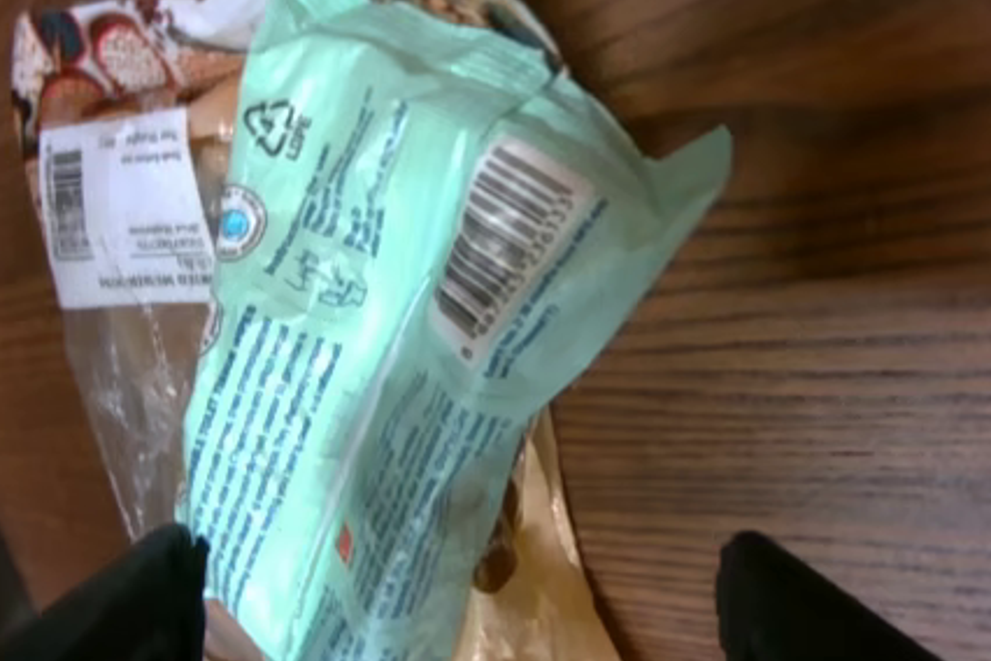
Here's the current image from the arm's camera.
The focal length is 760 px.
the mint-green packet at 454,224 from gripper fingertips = 46 millimeters.
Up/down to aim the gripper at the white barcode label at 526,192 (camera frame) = Up.
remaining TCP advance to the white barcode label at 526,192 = 26 millimeters.
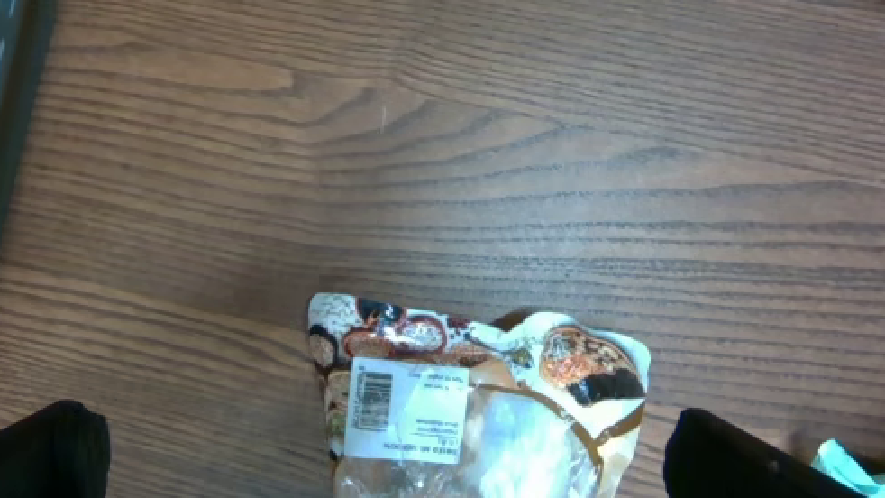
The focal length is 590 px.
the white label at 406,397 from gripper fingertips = 149 millimeters.
